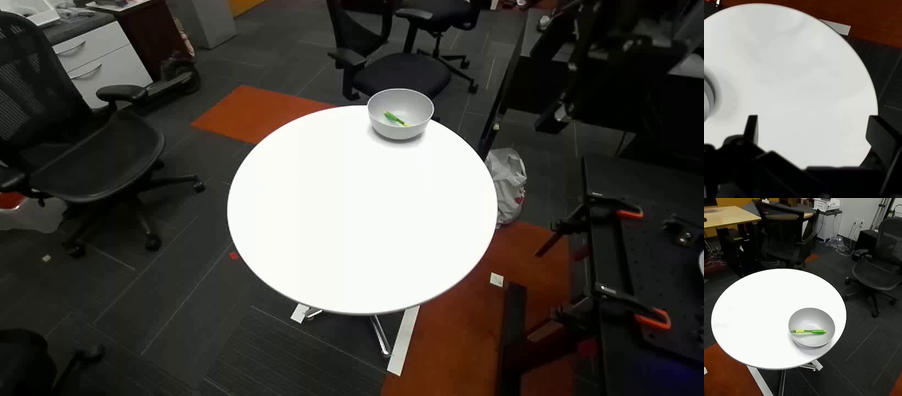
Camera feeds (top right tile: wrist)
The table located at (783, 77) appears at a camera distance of 52 centimetres.
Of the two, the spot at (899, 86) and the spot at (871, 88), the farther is the spot at (899, 86).
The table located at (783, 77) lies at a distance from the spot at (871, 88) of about 21 centimetres.
